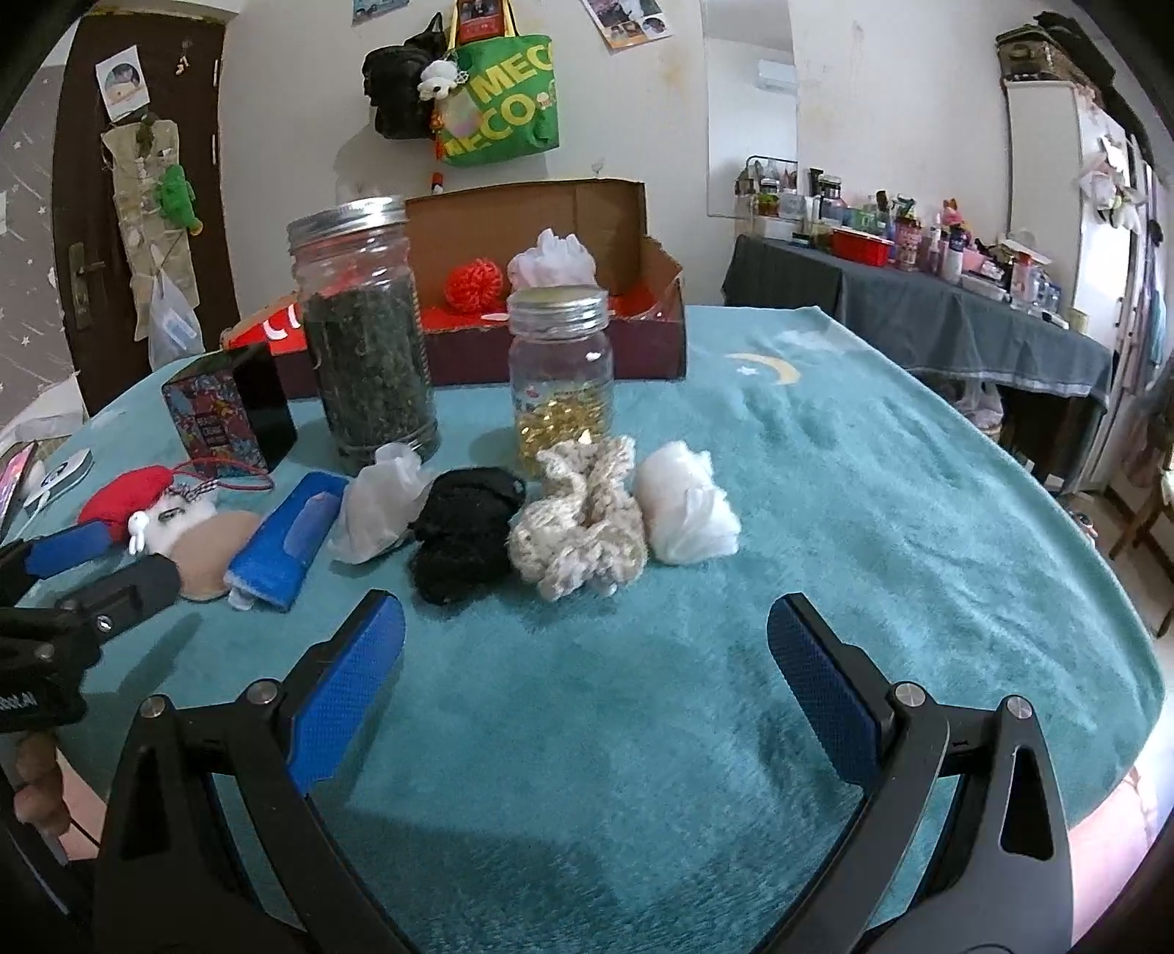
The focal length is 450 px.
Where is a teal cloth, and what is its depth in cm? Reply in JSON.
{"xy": [580, 773], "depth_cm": 9.1}
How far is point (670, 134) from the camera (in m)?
1.060
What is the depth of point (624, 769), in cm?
9.2
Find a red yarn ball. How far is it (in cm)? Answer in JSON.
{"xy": [475, 286], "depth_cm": 44.0}
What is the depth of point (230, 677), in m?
0.105
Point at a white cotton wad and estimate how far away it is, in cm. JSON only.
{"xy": [690, 525], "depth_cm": 14.4}
